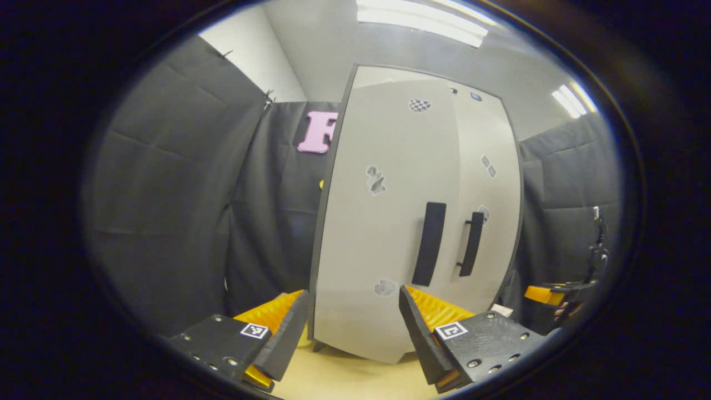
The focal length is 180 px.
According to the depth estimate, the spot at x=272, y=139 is 94.3 cm from the camera.
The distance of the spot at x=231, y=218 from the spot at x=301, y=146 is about 61.9 cm.
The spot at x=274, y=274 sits 83.7 cm from the camera.
